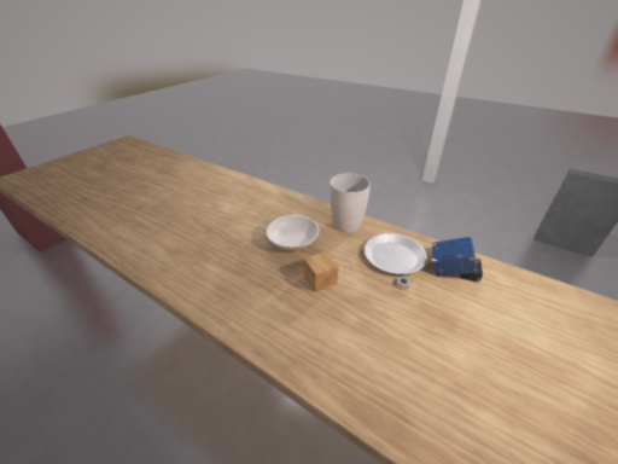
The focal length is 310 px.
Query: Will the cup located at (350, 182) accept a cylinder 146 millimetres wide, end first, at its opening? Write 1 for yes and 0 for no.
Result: 0
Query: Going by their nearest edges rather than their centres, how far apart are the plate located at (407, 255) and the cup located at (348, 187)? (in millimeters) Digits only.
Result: 54
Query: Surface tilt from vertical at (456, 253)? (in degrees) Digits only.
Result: 65
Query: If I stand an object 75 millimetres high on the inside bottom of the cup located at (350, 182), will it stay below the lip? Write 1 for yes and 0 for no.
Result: 1
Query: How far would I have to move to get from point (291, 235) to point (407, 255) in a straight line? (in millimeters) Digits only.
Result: 295
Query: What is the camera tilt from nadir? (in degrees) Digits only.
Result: 53
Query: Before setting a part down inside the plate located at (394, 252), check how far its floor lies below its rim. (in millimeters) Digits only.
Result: 12
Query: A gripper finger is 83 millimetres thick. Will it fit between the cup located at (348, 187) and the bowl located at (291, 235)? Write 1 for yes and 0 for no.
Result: 0
